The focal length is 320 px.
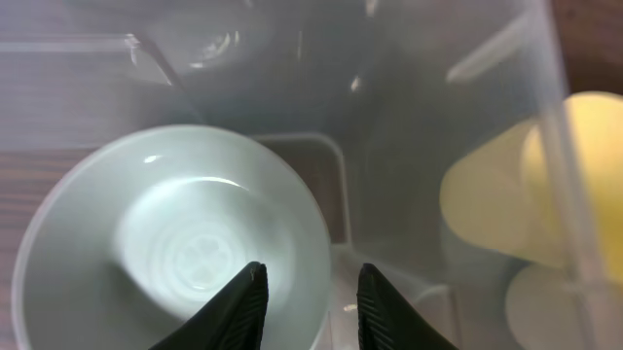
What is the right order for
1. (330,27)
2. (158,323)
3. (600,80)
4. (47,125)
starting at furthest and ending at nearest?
(600,80)
(330,27)
(47,125)
(158,323)

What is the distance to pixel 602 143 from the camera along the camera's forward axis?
141mm

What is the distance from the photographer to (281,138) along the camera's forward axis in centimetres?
19.5

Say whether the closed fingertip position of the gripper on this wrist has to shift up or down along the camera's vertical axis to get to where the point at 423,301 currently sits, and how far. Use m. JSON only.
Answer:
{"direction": "down", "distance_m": 0.042}

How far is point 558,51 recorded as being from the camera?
235mm

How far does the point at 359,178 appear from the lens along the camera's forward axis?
0.649ft

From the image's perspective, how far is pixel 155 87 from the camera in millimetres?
191

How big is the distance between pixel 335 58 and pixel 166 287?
16.8 centimetres

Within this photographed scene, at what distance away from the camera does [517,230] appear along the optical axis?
204mm

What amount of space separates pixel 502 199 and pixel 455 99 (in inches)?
2.92

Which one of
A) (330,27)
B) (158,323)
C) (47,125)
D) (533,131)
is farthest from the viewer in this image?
(330,27)

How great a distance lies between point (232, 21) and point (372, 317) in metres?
0.199

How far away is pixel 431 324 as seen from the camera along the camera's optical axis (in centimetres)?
18.7

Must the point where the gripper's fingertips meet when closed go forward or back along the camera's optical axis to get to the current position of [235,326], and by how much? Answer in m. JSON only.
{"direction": "back", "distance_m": 0.021}

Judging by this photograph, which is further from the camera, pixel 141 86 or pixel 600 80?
pixel 600 80

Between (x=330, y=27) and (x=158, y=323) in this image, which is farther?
(x=330, y=27)

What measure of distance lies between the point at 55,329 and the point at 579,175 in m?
0.234

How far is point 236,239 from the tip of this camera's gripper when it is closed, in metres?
0.076

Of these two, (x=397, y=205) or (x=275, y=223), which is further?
(x=397, y=205)

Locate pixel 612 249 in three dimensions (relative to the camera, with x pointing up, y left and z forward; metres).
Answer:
(-0.032, -0.128, 0.132)

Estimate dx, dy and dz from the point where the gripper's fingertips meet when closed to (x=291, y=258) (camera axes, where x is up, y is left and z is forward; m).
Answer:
(-0.006, 0.008, 0.059)

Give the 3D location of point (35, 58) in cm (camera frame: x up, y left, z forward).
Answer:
(6.8, 16.1, 18.4)

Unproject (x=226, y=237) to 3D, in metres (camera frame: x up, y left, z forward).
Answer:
(-0.033, 0.042, 0.162)

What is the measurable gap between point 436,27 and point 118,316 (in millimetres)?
259

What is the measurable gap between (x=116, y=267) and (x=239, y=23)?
0.161 meters

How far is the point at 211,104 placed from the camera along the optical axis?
0.635 feet

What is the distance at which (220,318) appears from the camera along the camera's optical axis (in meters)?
0.066
